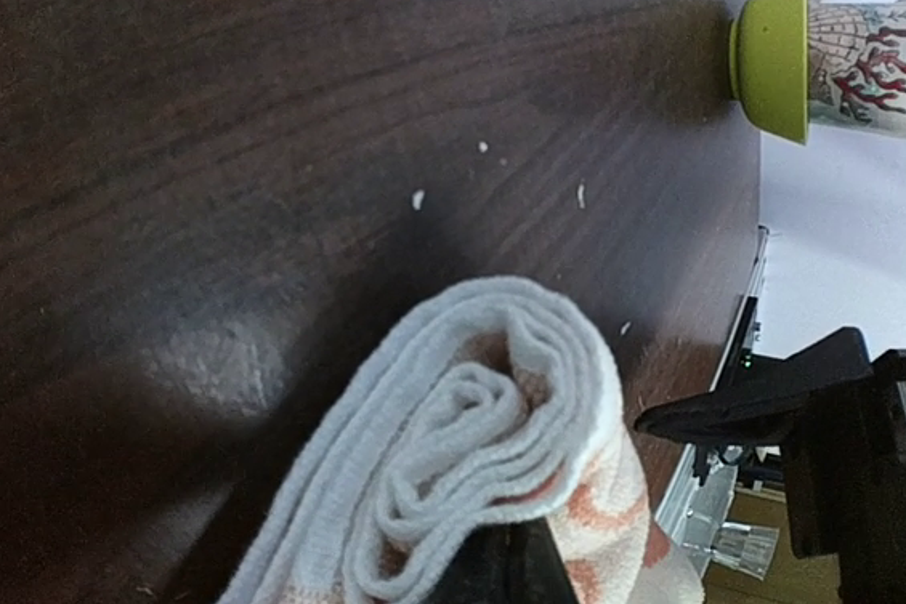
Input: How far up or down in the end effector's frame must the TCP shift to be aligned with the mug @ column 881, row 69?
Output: 3.1 in up
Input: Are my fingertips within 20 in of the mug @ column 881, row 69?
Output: yes
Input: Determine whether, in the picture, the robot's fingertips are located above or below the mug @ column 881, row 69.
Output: below
